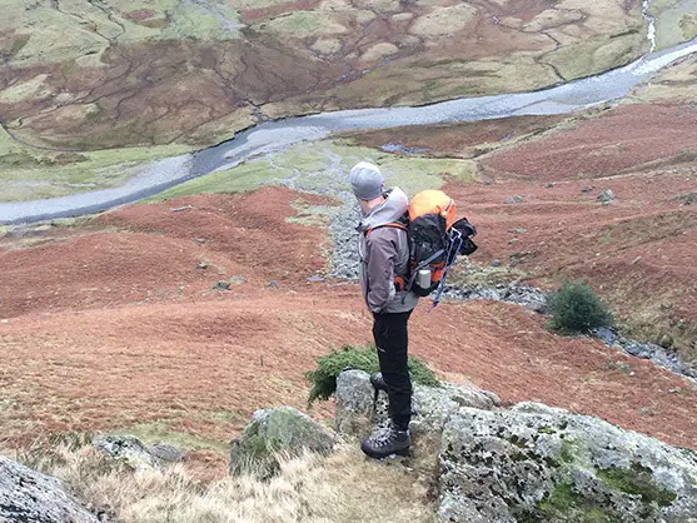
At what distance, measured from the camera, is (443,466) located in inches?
355

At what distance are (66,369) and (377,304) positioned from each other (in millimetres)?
11463

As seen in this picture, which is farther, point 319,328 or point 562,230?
point 562,230

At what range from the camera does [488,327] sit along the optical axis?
29068mm

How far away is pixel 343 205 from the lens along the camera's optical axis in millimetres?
52118

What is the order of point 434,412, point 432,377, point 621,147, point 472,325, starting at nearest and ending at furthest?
point 434,412 < point 432,377 < point 472,325 < point 621,147

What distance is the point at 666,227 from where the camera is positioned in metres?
32.4

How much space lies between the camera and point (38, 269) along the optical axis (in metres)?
39.2

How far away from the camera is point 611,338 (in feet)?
89.1

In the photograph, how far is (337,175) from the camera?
215 ft

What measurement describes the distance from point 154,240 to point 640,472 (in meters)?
39.9

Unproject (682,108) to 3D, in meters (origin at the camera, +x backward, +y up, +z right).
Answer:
(-71.03, 16.42, 35.42)

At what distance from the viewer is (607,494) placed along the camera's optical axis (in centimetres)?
799

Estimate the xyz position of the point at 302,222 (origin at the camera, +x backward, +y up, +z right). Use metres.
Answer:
(-47.42, 2.97, -3.54)

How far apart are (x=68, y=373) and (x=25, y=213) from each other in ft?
203

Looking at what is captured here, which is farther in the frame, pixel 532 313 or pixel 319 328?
pixel 532 313

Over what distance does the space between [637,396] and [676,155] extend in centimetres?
3591

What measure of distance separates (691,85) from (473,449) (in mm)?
86922

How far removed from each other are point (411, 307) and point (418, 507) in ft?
9.10

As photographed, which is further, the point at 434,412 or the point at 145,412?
the point at 145,412

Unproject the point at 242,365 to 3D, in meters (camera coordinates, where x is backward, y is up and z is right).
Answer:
(-18.36, -3.06, -3.13)

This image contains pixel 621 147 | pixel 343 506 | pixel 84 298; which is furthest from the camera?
pixel 621 147

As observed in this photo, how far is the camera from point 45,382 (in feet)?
49.3
